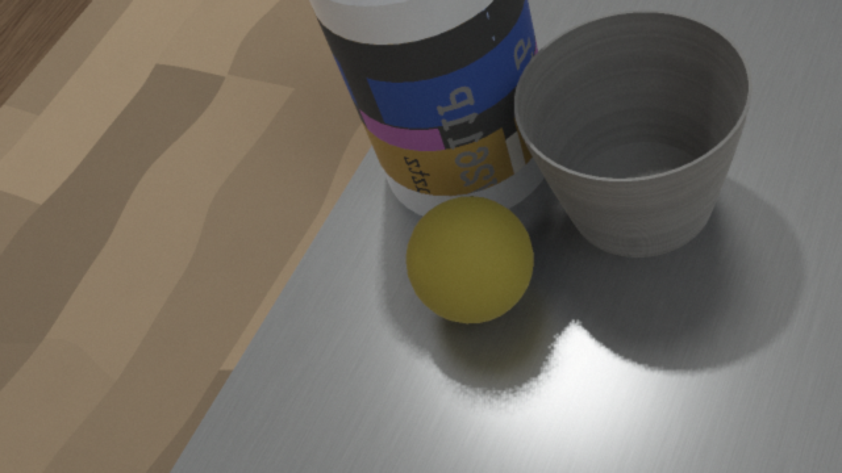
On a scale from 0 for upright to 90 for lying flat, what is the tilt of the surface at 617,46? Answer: 10°.
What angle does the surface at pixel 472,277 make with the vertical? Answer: 38°.
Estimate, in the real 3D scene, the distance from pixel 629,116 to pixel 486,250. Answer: 8.2 cm.
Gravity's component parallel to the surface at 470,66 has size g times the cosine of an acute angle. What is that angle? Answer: 0°.
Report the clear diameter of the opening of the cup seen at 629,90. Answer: 6.6 cm.
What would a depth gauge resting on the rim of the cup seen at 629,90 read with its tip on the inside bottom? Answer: 5.0 cm.
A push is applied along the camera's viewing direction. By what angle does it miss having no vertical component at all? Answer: 51°.
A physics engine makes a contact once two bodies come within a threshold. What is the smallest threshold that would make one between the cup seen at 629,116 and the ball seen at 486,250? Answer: 1.4 cm.
